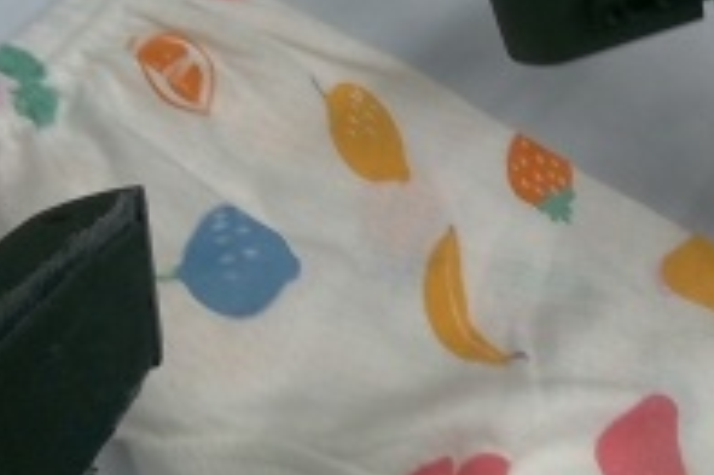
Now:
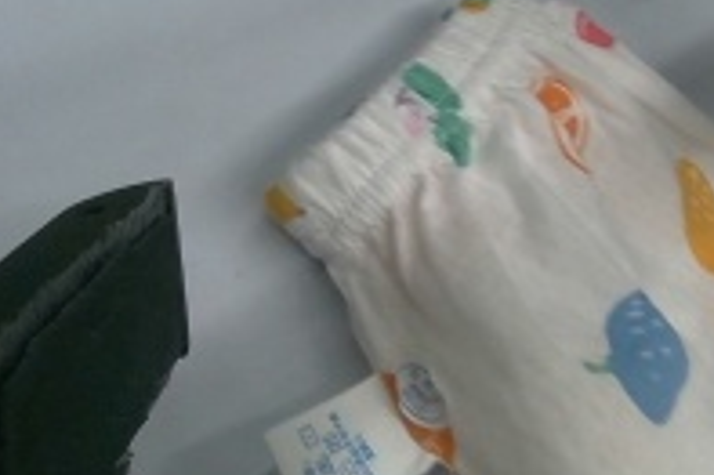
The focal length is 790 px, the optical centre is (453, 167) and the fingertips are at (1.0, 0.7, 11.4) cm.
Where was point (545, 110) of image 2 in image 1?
[142, 63]
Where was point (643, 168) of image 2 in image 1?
[281, 98]
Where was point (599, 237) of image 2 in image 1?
[195, 166]
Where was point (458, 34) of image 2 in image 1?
[60, 11]
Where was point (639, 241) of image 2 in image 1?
[282, 164]
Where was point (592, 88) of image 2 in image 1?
[213, 36]
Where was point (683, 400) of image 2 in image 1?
[288, 295]
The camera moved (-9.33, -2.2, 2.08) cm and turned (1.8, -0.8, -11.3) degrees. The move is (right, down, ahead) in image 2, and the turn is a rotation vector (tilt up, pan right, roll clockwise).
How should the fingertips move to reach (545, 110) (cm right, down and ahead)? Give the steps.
Match in image 1: (142, 63)
Lens distortion: small
Corrected for the turn = (142, 63) rotated by (-1.8, 0.8, 11.3) degrees = (180, 31)
Parallax in x = 180 - 545 = -365 px
Pixels from centre = 180 - 453 = -273 px
Depth = (focal length · move right - pixels from centre · move ahead) / parallax = (790 · (-9.33) - (-273) · 2.08) / (-365) = (-7370.7 - (-567.84)) / (-365) = -6802.86 / (-365) = 18.6 cm
Right of the camera = (x - centre x) · depth / focal length = (545 - 453) · 18.6 / 790 = 2.2 cm
Down from the camera = (y - centre y) · depth / focal length = (110 - 167) · 18.6 / 790 = -1.3 cm
Offset = (right, down, depth) - fingertips = (2.2, -1.3, 18.6) - (1.0, 0.7, 11.4) = (1.2, -2.0, 7.2) cm
Is that point where the fingertips would close? no
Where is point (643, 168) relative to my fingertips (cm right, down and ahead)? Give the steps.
Match in image 1: (281, 98)
Lens distortion: small
Corrected for the turn = (281, 98) rotated by (-1.8, 0.8, 11.3) degrees = (307, 92)
Parallax in x = 307 - 643 = -336 px
Pixels from centre = 307 - 453 = -146 px
Depth = (focal length · move right - pixels from centre · move ahead) / parallax = (790 · (-9.33) - (-146) · 2.08) / (-336) = (-7370.7 - (-303.68)) / (-336) = -7067.02 / (-336) = 21.0 cm
Right of the camera = (x - centre x) · depth / focal length = (643 - 453) · 21.0 / 790 = 5.1 cm
Down from the camera = (y - centre y) · depth / focal length = (168 - 167) · 21.0 / 790 = 0.0 cm
Offset = (right, down, depth) - fingertips = (5.1, 0.0, 21.0) - (1.0, 0.7, 11.4) = (4.1, -0.7, 9.6) cm
Is that point where the fingertips would close? no
